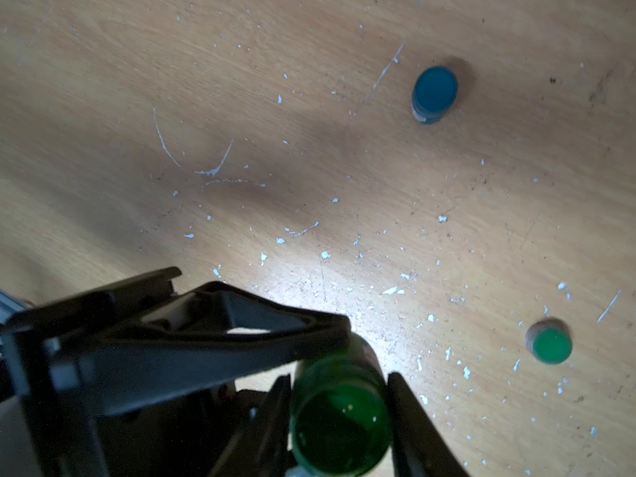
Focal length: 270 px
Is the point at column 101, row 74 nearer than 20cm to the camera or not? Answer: No.
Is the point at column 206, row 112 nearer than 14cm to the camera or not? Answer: No.
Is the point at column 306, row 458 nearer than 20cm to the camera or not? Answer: Yes.
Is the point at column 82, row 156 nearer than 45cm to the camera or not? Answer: Yes.
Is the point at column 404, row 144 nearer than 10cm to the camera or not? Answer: No.
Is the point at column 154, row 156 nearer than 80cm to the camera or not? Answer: Yes.
